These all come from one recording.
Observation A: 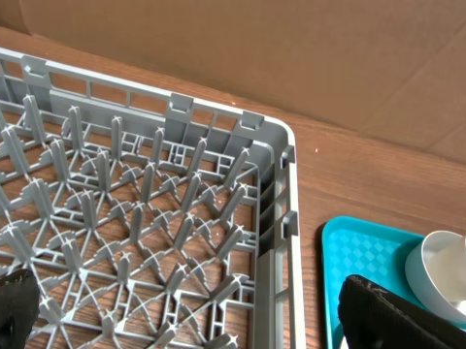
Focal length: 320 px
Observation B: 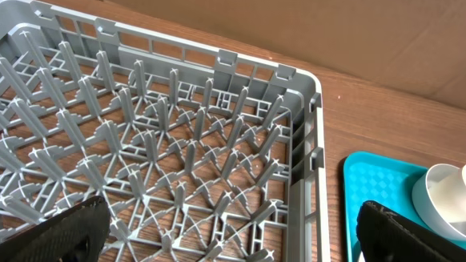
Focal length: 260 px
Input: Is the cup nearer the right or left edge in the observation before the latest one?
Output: right
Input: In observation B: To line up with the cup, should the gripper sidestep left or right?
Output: right
